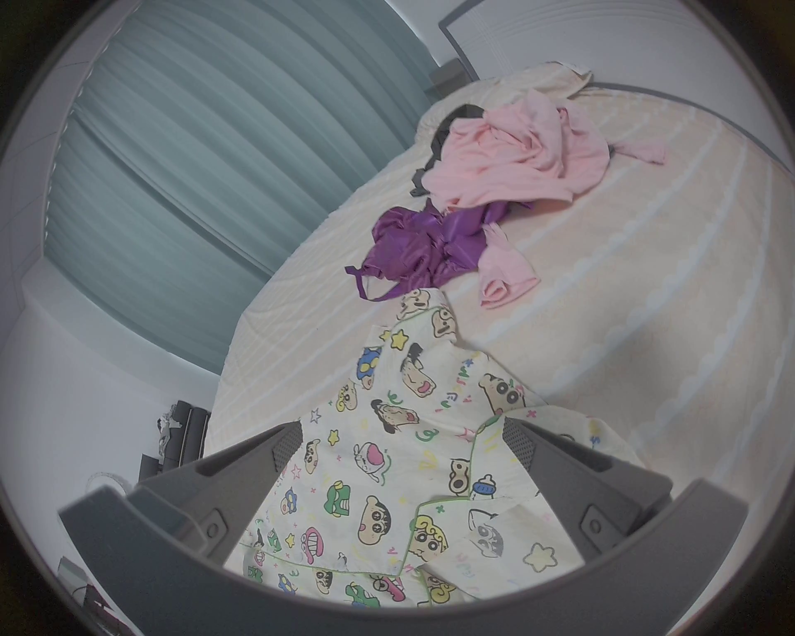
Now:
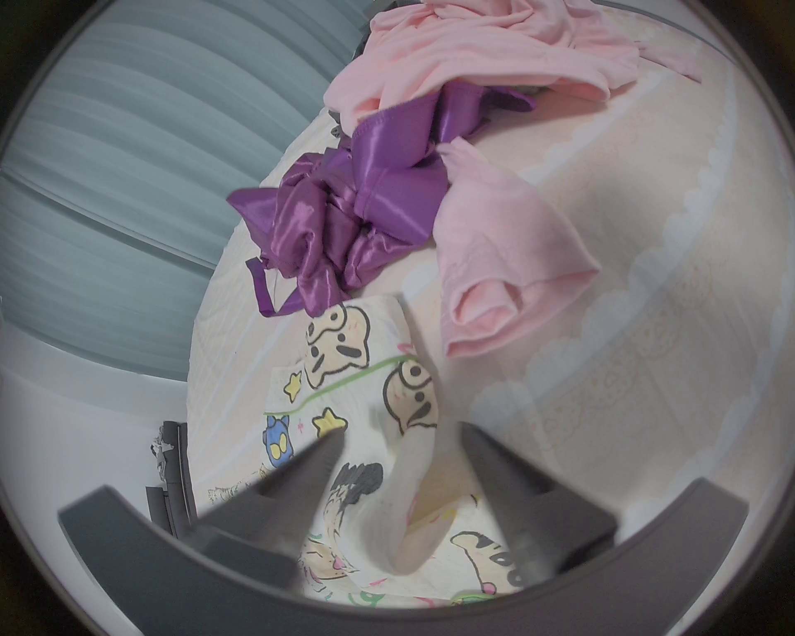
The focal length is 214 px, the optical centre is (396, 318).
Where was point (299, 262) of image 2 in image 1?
[415, 268]
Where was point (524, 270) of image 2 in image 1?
[511, 279]
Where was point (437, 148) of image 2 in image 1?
[483, 227]
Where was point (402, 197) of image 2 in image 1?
[467, 248]
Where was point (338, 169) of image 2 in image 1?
[433, 228]
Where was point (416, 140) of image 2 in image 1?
[474, 222]
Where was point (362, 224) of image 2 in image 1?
[445, 257]
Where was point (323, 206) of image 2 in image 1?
[430, 246]
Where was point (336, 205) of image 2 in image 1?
[434, 246]
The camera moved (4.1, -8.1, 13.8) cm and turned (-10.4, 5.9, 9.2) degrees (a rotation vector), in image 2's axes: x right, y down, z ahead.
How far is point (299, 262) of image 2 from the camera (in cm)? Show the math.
Same point in image 1: (415, 268)
Lens distortion: small
With the camera's turn undone = (415, 268) rotated by (10.4, -5.9, -9.2) degrees = (381, 224)
Shift in x = 381 - 299 = 82 px
Pixels from centre = 381 - 396 = -15 px
Depth = (focal length * move right - pixels from centre * move ahead) / shift = (214 * 4.1 - (-15) * 13.8) / 82 = (877.4 - (-207)) / 82 = 1084.4 / 82 = 13.2 cm
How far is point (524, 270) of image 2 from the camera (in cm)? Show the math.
Same point in image 1: (511, 279)
Lens distortion: too large to triangulate
Depth by eye: about 7.5 cm
